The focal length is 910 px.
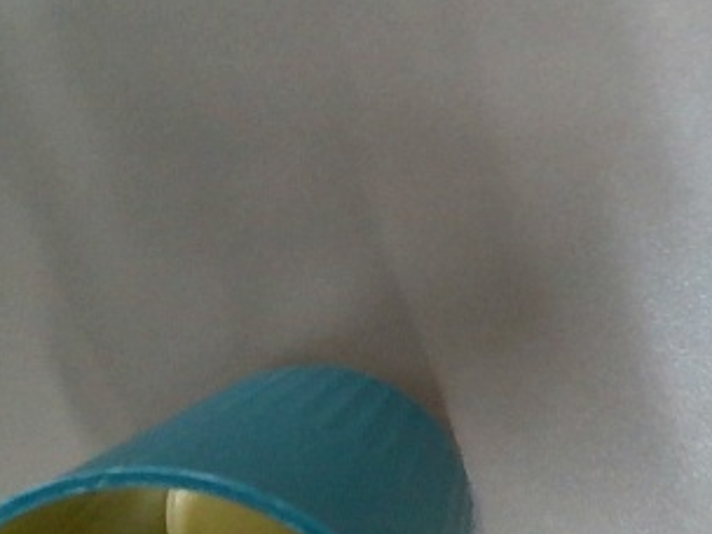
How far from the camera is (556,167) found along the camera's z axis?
20.3 cm

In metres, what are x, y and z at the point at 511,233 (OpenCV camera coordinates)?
(0.036, -0.008, 0.207)

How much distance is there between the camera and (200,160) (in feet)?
0.726

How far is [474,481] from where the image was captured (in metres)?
0.215

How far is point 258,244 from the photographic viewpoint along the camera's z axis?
0.220 meters

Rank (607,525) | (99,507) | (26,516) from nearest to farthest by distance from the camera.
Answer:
(26,516), (99,507), (607,525)

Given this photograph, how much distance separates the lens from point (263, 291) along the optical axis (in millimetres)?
221

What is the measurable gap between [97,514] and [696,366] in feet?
0.433

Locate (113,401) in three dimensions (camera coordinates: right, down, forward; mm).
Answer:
(-58, 33, 233)

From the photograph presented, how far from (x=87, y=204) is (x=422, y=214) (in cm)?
8.0

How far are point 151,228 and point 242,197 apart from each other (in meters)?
0.024

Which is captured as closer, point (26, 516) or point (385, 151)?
point (26, 516)

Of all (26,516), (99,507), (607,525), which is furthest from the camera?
(607,525)

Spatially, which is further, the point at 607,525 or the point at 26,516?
the point at 607,525

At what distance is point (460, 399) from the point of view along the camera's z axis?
214 millimetres

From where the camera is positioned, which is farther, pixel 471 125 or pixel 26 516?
pixel 471 125

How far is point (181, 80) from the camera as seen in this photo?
0.722ft

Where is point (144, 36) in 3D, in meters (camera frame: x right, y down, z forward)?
(-0.048, -0.053, 0.221)

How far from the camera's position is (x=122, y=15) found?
221 millimetres

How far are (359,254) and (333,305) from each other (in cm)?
1.4

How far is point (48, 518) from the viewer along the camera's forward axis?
16.8 centimetres

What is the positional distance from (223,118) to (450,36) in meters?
0.056

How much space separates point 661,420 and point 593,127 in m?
0.070
